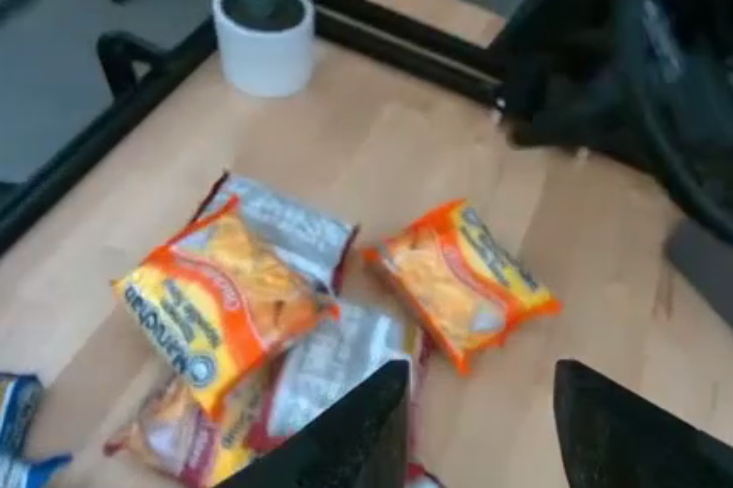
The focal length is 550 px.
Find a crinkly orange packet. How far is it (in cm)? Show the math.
Location: (470, 290)
Edges: (415, 223), (506, 332)
Span in the image = sqrt((506 - 415)^2 + (332 - 223)^2) = 142 px
Physical span ≈ 12.4 cm
Distance = focal length * physical span / span in the image = 550 * 12.4 / 142 = 48.0 cm
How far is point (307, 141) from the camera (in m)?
0.55
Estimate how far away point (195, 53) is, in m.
0.56
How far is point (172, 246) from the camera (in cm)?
39.9
